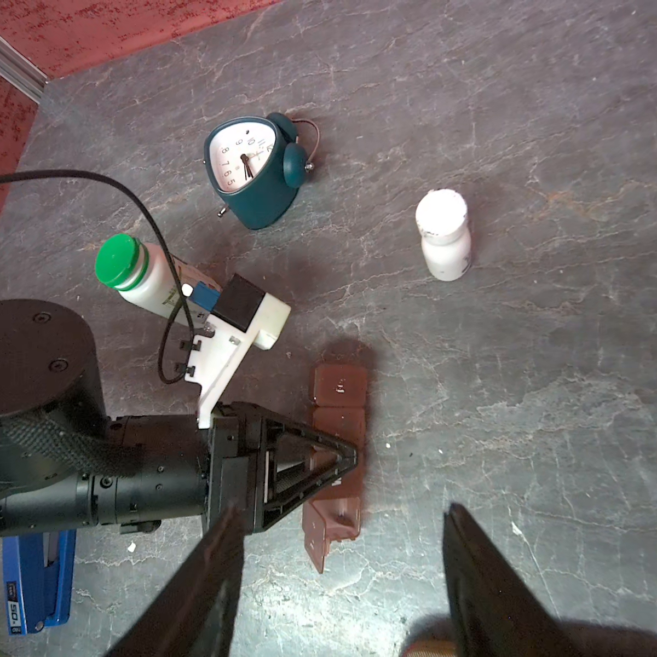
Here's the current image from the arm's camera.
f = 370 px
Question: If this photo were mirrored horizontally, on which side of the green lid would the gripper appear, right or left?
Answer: left

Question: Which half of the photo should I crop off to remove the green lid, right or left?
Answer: left

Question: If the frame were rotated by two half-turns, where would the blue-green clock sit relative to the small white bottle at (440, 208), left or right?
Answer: left

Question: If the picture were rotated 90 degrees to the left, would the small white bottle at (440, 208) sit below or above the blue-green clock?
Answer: above

